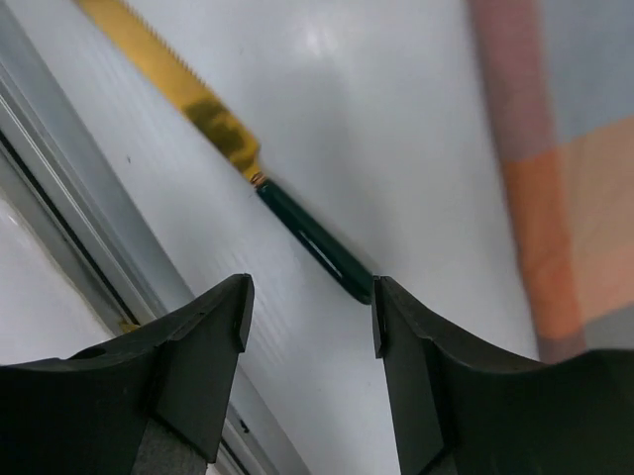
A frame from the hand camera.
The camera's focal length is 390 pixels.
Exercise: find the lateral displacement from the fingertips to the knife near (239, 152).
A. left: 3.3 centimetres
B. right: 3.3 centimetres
A. left: 3.3 centimetres
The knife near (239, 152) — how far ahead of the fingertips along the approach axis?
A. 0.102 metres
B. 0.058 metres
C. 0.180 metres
B. 0.058 metres
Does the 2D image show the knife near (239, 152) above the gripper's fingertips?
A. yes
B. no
A. yes
